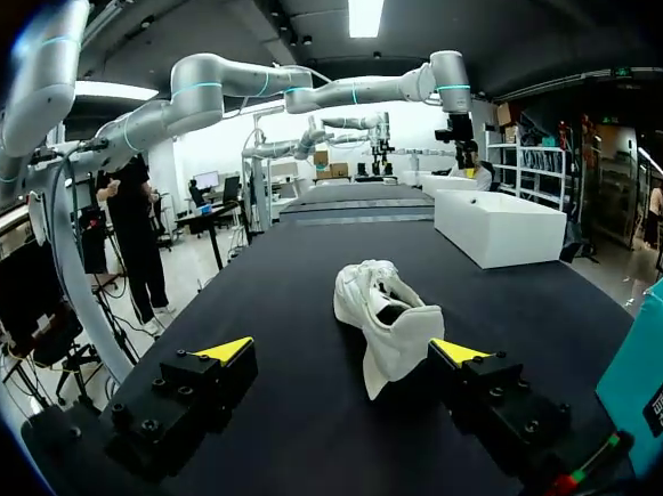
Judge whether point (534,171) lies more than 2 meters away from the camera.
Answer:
yes
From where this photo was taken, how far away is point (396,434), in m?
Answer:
0.180
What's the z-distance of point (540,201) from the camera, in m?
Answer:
2.841
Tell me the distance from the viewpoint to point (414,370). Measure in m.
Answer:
0.196
